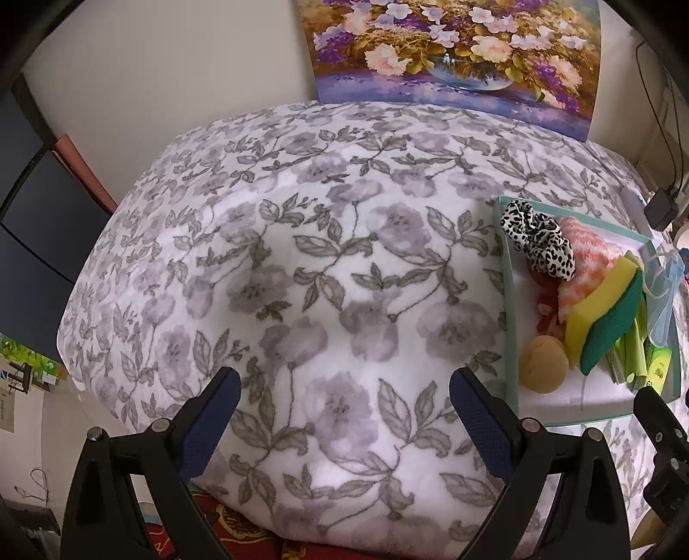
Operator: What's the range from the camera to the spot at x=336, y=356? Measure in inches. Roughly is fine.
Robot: It's 9 in away.
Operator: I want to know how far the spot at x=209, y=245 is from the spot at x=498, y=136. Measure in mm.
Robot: The distance is about 486 mm.
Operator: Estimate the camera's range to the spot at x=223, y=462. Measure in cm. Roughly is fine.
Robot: The camera is 20 cm from the spot at x=223, y=462.
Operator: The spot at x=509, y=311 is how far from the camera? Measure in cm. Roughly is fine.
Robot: 20 cm from the camera.
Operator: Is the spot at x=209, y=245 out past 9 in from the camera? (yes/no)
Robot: Yes
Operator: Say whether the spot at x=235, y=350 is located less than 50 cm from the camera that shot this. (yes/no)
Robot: Yes
